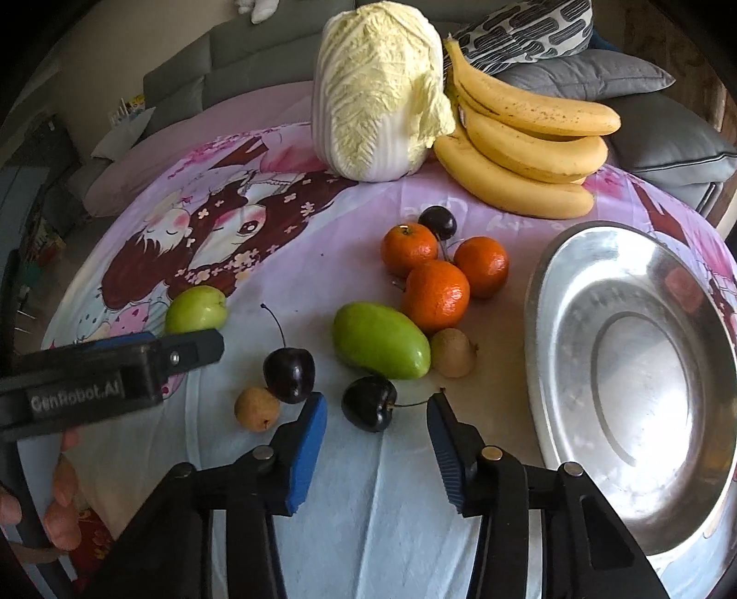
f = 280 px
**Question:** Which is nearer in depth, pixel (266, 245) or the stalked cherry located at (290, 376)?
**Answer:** the stalked cherry located at (290, 376)

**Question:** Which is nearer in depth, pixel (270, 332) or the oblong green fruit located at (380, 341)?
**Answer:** the oblong green fruit located at (380, 341)

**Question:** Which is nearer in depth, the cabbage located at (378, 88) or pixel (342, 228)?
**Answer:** the cabbage located at (378, 88)

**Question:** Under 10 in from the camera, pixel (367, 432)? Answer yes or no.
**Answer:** yes

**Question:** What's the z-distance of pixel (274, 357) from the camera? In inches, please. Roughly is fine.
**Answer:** 5 in

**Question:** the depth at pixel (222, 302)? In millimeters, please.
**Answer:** 181 mm

